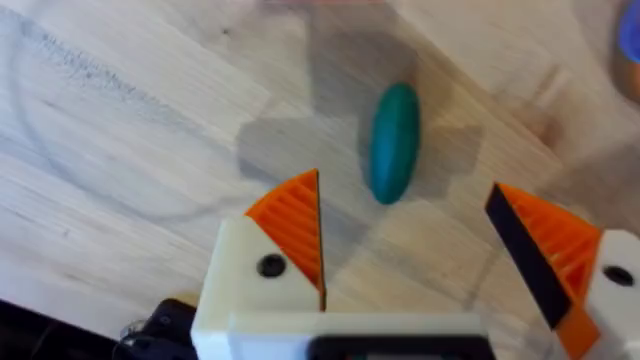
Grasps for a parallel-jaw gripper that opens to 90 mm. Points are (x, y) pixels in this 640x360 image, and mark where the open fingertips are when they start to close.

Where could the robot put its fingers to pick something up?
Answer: [[353, 144], [424, 142]]

